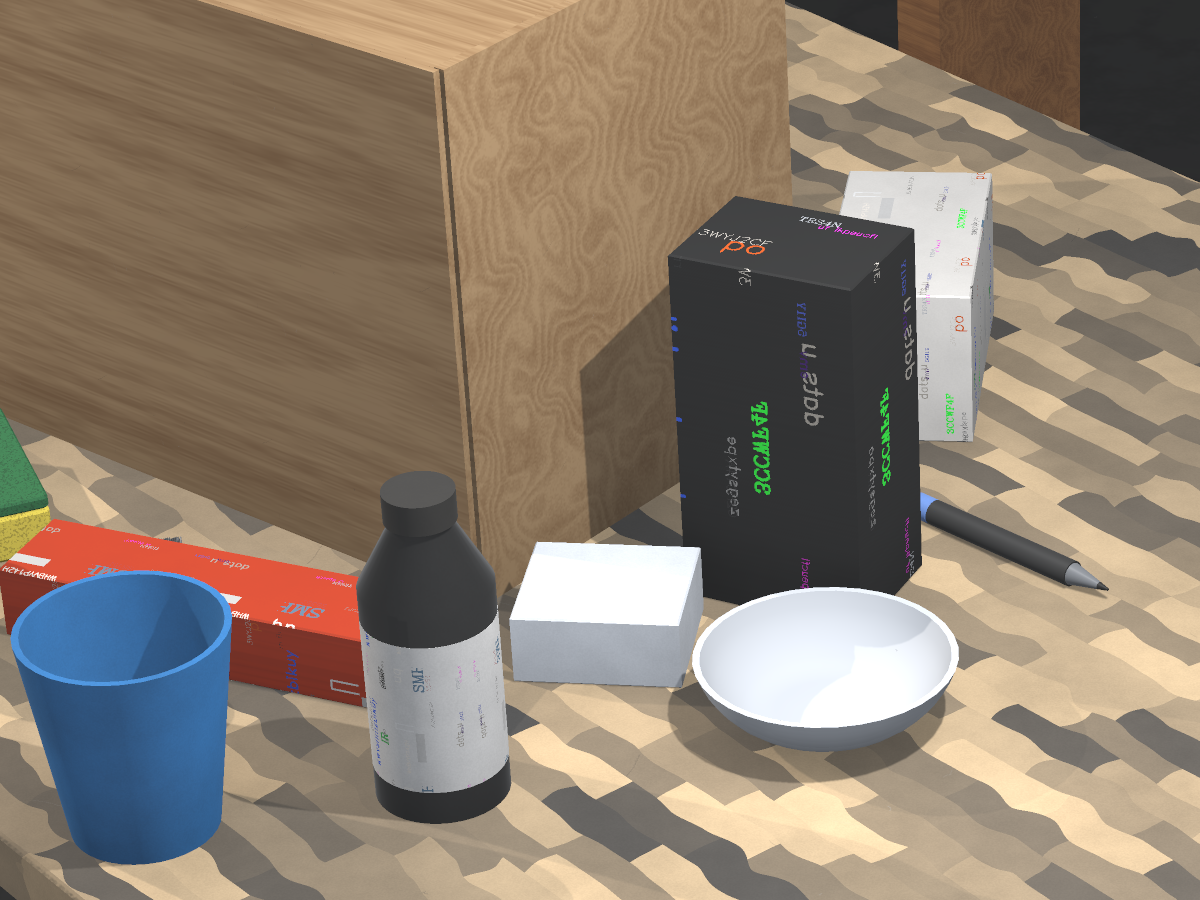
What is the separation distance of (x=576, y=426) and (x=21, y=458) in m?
0.263

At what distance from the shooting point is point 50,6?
1.923 metres

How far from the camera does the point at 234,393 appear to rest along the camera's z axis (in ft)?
6.397

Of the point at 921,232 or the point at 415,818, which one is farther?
the point at 921,232

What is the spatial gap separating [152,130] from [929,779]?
1.500ft

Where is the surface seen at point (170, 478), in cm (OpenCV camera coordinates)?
(-19.9, 1.3, 200.8)

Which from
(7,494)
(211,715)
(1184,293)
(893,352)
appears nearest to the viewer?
(211,715)

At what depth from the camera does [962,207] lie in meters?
2.046

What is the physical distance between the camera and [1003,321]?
210.6 cm

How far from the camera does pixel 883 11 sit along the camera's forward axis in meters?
4.754

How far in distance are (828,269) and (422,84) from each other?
0.185 metres

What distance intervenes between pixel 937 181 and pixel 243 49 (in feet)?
1.274

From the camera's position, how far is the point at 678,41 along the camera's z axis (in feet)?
6.202

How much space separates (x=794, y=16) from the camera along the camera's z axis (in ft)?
8.023

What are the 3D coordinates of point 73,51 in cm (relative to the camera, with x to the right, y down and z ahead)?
(-23.4, -17.7, 192.6)

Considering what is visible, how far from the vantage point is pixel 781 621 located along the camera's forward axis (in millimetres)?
1834

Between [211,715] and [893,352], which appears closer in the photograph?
[211,715]
